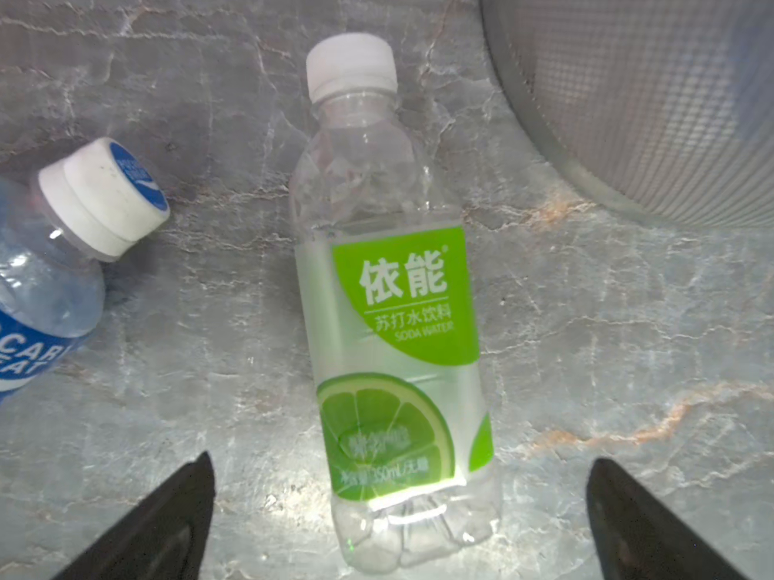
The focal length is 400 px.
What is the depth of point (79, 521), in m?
0.157
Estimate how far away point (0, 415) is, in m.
0.153
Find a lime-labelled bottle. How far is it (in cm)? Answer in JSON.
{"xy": [377, 213], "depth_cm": 12.1}
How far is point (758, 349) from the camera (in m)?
0.202
